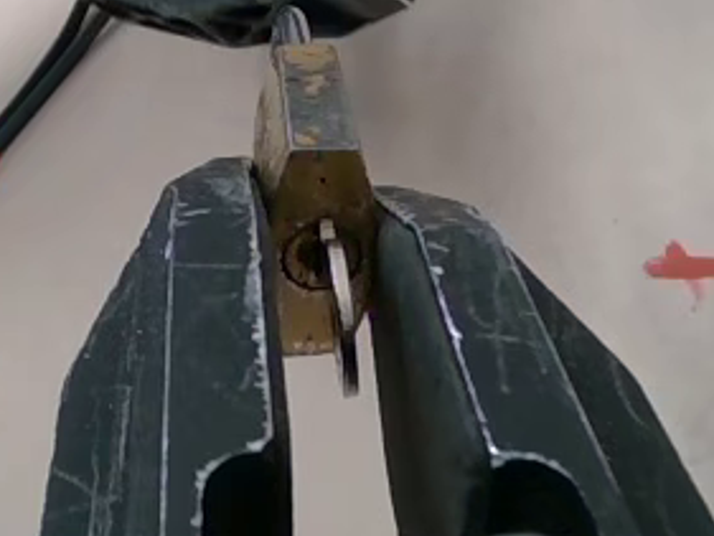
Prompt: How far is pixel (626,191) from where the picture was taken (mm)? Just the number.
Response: 203

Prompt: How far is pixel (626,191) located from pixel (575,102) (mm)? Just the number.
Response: 26

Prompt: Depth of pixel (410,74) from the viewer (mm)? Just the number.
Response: 247

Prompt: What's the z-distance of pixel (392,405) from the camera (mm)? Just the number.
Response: 85

